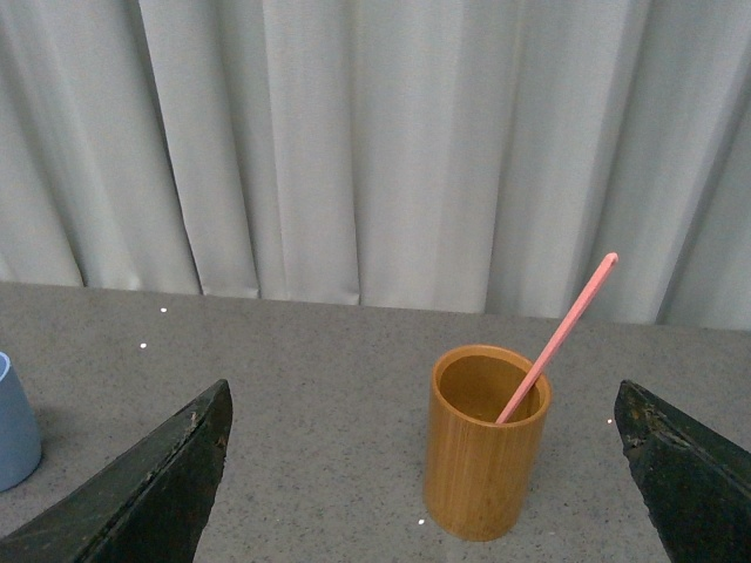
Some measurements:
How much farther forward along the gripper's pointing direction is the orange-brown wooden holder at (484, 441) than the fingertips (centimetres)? 14
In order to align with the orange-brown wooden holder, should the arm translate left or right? right
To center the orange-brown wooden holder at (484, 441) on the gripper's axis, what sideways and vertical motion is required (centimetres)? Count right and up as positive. (6, -17)
